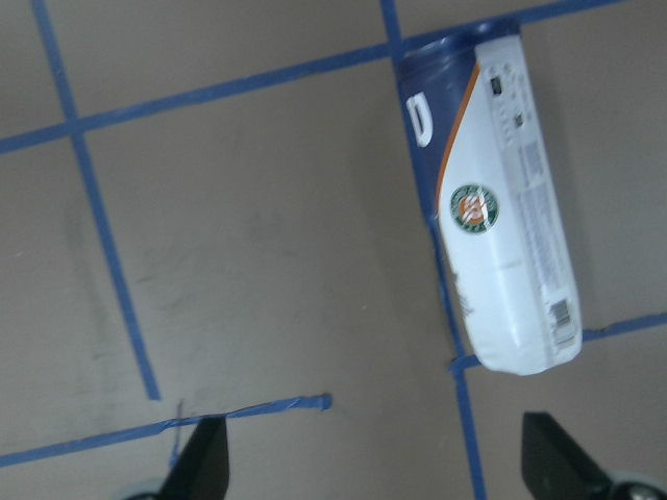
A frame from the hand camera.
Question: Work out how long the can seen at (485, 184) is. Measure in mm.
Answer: 219 mm.

